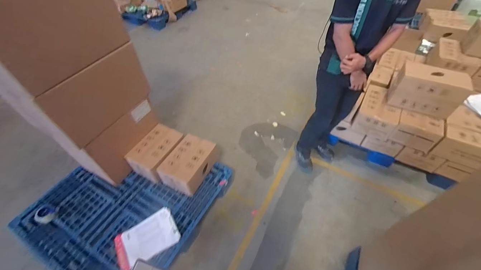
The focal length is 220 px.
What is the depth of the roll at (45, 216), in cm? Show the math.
Edge pixels: (34, 214), (56, 214)
True size ≈ 13.8 cm
Size in the image = 56 − 34 = 22 px
Distance = focal length × true size / size in the image = 220 × 13.8 / 22 = 138.0 cm
